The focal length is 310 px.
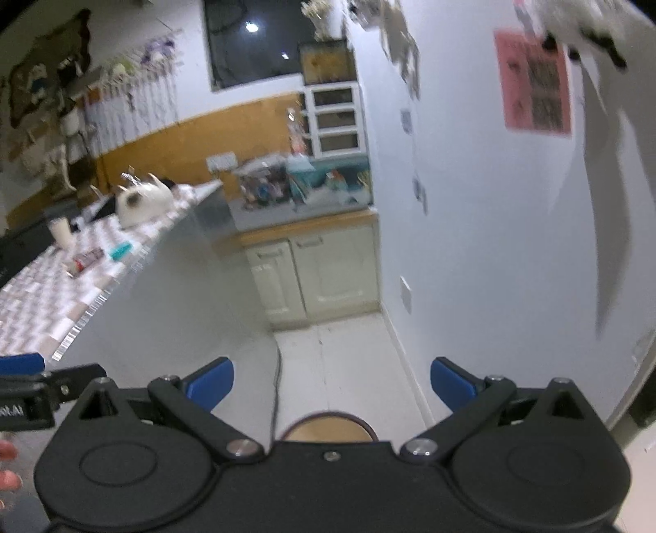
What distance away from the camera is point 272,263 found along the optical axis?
1268mm

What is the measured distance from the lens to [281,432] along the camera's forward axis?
969 millimetres

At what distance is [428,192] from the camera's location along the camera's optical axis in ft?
2.106

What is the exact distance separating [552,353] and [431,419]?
661mm

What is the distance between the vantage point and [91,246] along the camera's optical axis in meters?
0.631

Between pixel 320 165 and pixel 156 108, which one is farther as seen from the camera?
pixel 156 108

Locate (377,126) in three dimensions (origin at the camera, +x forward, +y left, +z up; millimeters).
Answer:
(915, -140, 526)

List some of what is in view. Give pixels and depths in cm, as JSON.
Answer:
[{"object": "wrapper", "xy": [85, 260], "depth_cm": 46.5}, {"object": "teal packet", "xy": [121, 250], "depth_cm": 46.5}]

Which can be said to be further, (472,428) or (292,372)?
(292,372)

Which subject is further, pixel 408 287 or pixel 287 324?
pixel 287 324

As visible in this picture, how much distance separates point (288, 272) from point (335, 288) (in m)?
0.231

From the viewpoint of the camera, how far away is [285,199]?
1.378m

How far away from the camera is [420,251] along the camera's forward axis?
0.783 m

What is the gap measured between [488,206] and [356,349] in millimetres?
982

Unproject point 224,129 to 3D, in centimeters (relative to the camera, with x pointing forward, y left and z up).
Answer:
(148.8, 62.5, 87.3)

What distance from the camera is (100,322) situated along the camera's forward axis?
32.7 centimetres

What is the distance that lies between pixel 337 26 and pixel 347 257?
103.6cm

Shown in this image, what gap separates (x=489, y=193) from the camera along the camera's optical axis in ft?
1.304
